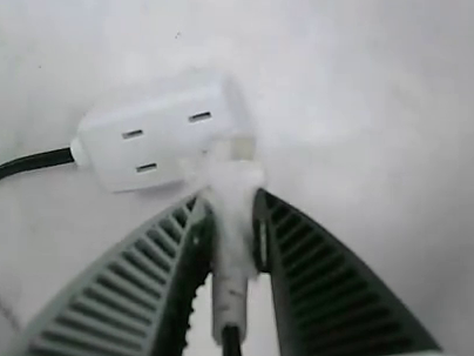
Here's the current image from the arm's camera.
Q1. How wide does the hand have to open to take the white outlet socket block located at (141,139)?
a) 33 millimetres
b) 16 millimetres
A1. a) 33 millimetres

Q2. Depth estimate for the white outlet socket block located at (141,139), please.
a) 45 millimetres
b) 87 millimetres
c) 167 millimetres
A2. c) 167 millimetres

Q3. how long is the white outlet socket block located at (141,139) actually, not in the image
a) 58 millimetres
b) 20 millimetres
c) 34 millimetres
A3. a) 58 millimetres

